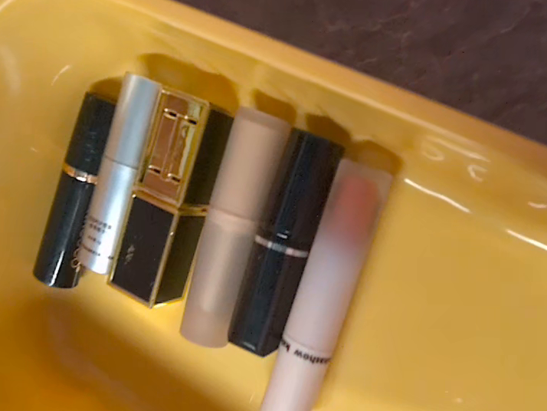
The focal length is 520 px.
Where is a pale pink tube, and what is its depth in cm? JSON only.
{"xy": [358, 191], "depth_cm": 17.3}
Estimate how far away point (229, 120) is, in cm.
19.4
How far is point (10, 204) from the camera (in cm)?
20.5
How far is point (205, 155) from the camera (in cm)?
19.2
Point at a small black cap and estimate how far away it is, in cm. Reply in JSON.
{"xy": [98, 108], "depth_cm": 21.0}
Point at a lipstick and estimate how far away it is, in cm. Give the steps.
Position in the image: (57, 271)
Endpoints: (52, 287), (100, 95)
Apparent span = sqrt((100 - 52)^2 + (287 - 95)^2) = 198 px
Actual span ≈ 7.9 cm
Distance = focal length * actual span / apparent span = 520 * 7.9 / 198 = 20.7 cm
